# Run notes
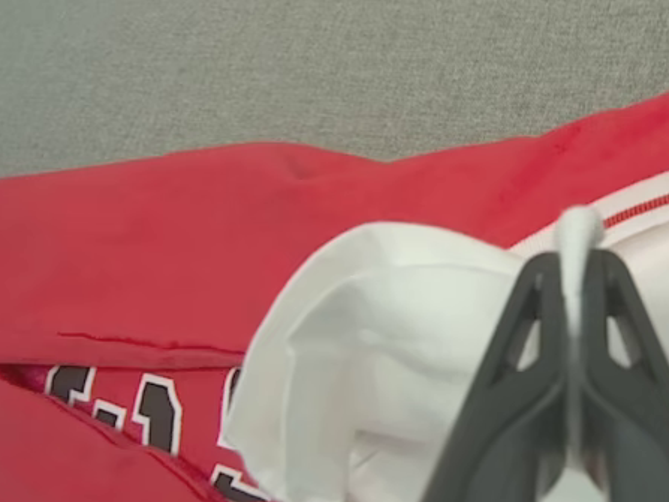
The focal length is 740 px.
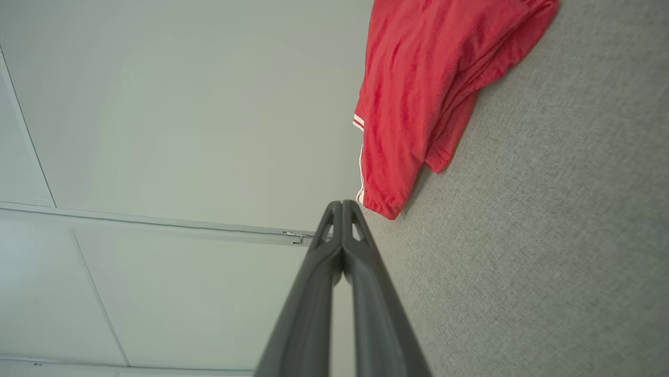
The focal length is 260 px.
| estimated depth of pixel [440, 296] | 7.6 in |
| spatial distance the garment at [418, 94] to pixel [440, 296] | 5.9 in |
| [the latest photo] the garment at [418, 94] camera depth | 7.1 in |
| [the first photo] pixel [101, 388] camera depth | 11.3 in |
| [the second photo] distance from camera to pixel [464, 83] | 6.3 in |
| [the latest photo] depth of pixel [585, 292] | 4.4 in |
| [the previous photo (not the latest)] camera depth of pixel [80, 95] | 15.3 in |
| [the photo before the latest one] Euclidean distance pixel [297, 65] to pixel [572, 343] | 8.9 in |
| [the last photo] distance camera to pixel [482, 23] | 5.4 in |
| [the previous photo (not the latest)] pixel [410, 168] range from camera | 8.7 in |
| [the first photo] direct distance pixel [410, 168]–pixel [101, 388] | 5.5 in |
